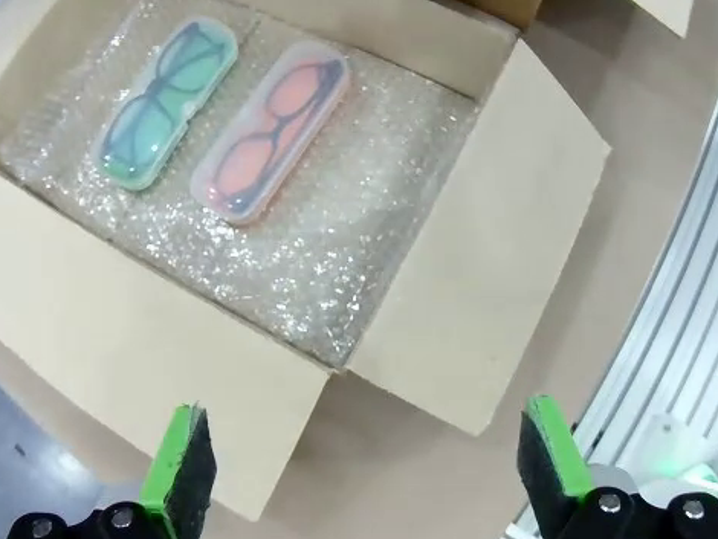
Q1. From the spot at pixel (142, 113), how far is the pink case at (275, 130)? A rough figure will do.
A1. Somewhere around 115 mm.

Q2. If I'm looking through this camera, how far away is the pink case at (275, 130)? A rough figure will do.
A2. Its depth is about 450 mm.

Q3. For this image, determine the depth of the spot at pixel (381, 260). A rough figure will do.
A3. It's about 423 mm away.

